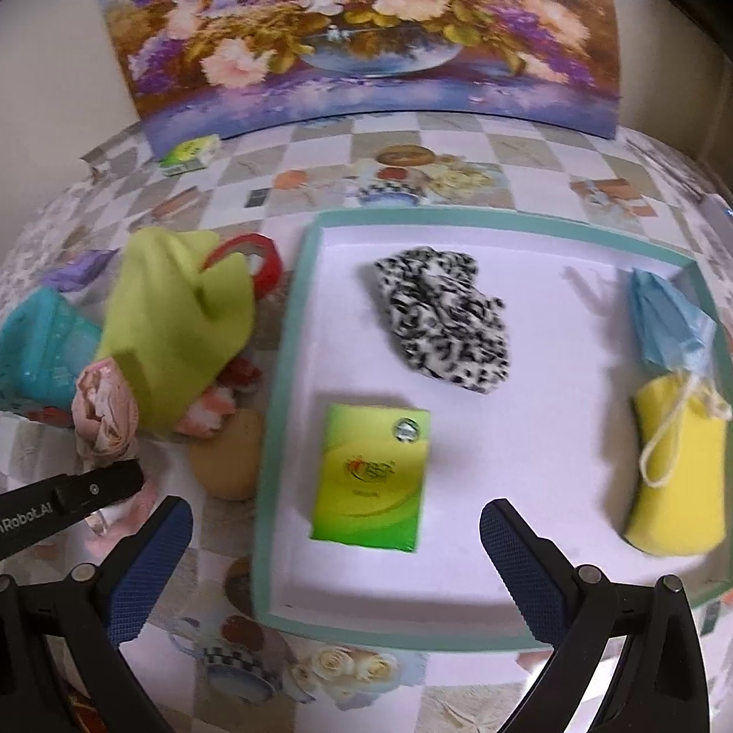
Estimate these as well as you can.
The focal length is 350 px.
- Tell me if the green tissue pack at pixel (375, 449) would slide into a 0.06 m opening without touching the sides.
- yes
